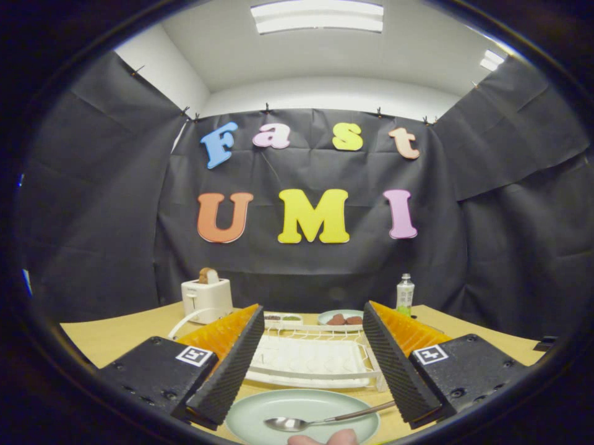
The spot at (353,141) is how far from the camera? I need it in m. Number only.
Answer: 1.106
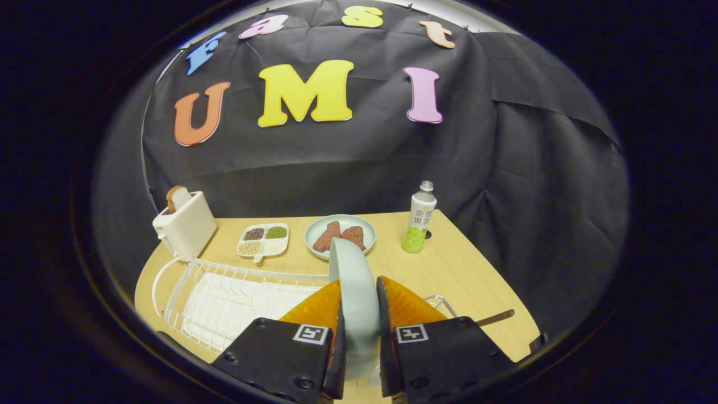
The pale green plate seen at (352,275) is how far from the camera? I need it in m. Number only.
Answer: 0.122
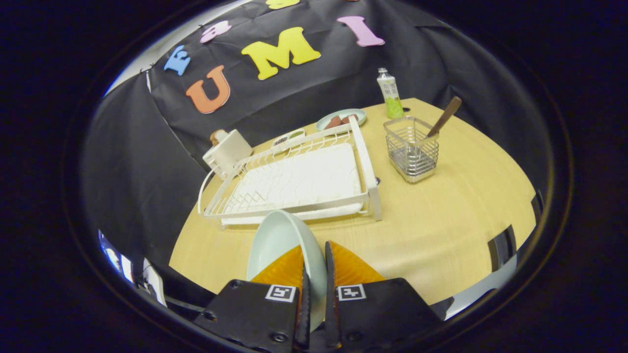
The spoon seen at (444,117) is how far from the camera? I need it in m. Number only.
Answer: 0.167
